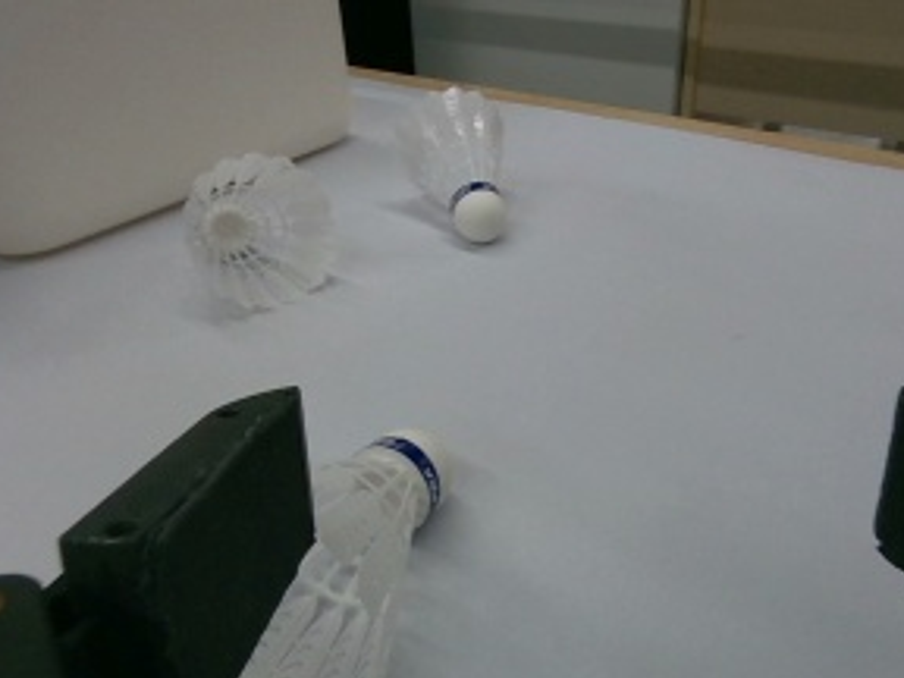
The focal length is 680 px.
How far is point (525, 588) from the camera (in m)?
0.176
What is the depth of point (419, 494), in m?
0.177
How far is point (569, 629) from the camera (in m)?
0.167
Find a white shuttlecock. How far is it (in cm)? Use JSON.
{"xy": [447, 133], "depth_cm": 34.2}
